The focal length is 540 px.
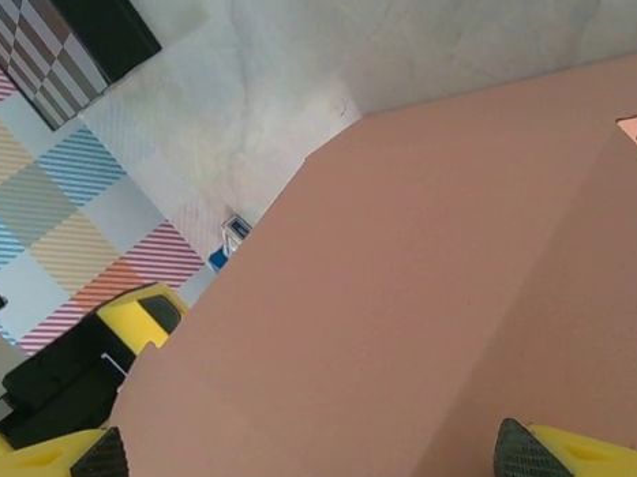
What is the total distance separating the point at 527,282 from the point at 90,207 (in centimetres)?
73.2

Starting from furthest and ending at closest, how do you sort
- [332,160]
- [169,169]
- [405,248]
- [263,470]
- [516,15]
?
[169,169], [332,160], [516,15], [405,248], [263,470]

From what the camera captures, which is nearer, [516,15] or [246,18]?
[516,15]

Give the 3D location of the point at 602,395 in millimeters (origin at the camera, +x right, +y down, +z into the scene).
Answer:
(62, 35, 118)

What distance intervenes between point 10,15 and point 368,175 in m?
0.392

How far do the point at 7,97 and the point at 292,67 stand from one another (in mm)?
613

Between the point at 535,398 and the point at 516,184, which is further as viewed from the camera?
the point at 516,184

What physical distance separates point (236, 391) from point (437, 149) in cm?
10.0

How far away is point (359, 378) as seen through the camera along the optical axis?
0.125 m

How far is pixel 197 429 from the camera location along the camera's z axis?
15.5 cm

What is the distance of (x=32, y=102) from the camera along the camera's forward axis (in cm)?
62.8

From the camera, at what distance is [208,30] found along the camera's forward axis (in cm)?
31.0

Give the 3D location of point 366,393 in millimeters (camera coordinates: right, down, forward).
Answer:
(11, 35, 120)

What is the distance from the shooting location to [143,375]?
0.673 feet

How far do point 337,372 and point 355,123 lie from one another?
0.157m

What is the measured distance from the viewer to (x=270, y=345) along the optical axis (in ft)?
0.518

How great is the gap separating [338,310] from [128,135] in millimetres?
499

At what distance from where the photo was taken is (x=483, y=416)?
10.5 cm

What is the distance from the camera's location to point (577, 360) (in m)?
0.115

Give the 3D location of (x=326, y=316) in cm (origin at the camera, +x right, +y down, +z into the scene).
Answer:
(0.2, 2.2, 14.9)

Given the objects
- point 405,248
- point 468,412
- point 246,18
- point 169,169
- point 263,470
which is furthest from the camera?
point 169,169

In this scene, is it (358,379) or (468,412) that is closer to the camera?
(468,412)

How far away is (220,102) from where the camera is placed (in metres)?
0.362
